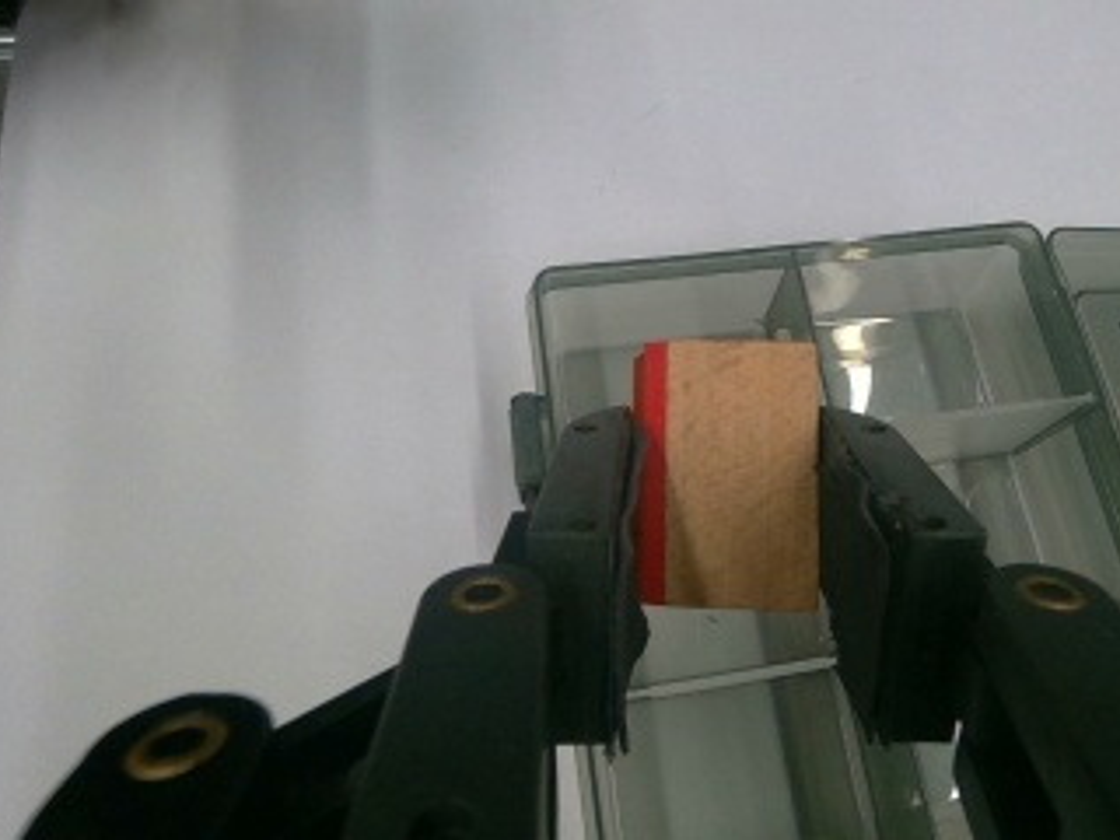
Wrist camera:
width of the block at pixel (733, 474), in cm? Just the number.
2.0

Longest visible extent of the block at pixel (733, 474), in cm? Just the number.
3.0

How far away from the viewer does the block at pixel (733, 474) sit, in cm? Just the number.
8.5

